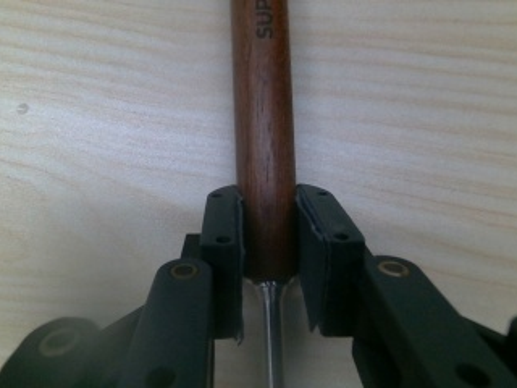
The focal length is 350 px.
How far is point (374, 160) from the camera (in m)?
0.111
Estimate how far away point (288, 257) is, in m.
0.085
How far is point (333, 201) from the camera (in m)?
0.082
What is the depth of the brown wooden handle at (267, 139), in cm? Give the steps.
Real size: about 1.4 cm
Opposite edges: (236, 141), (293, 138)
Size in the image = sqrt((293 - 236)^2 + (141 - 138)^2) = 57 px
Depth = focal length * real size / size in the image = 350 * 1.4 / 57 = 8.6 cm
